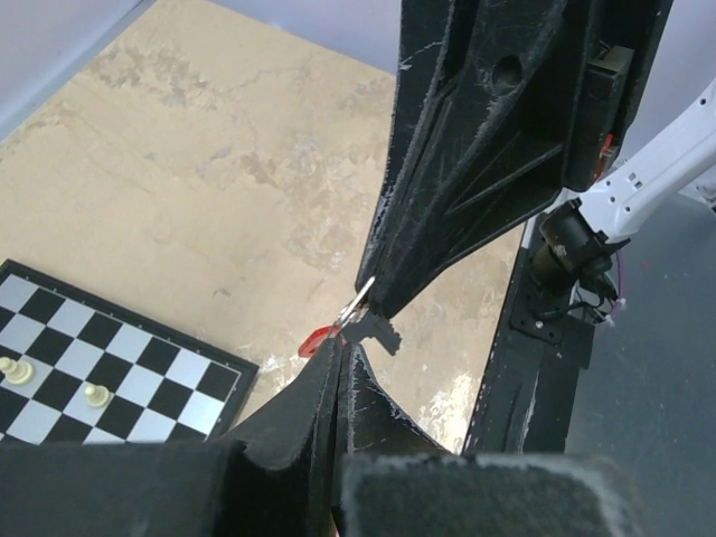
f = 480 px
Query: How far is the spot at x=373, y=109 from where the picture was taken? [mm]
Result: 774 mm.
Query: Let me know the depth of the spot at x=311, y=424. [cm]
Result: Around 8.3 cm.
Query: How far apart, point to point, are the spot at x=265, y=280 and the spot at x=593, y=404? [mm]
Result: Close to 435 mm.
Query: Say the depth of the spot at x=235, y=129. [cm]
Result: The spot at x=235, y=129 sits about 71.4 cm away.
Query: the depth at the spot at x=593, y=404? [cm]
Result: Roughly 58.2 cm.
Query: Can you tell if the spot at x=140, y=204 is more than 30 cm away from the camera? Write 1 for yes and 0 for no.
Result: 1
